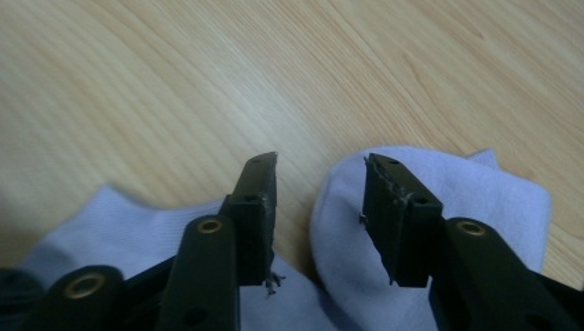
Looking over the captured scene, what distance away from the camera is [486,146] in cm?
16.6

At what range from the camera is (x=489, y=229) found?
6.6 centimetres

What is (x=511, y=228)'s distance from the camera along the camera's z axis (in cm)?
13.5

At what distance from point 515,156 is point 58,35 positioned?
24.6cm

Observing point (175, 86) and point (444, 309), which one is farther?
point (175, 86)

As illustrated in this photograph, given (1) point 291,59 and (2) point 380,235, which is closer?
(2) point 380,235

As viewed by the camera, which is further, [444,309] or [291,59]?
[291,59]

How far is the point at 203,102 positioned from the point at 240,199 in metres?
0.086

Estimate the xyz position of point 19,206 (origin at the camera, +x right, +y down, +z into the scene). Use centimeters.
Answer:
(-10.6, 1.6, 11.6)

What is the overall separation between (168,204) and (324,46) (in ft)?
0.384

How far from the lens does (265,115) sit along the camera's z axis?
0.148 meters

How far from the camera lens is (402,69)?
17.3cm

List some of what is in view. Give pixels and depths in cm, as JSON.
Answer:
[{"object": "sock", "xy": [117, 221], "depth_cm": 11.4}]

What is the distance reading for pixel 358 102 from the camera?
0.525ft

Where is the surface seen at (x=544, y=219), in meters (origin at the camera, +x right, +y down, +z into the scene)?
(0.119, 0.026, 0.140)

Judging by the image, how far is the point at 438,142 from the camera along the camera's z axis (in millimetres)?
161

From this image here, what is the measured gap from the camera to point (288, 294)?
118 millimetres

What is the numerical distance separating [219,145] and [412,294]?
0.098 metres
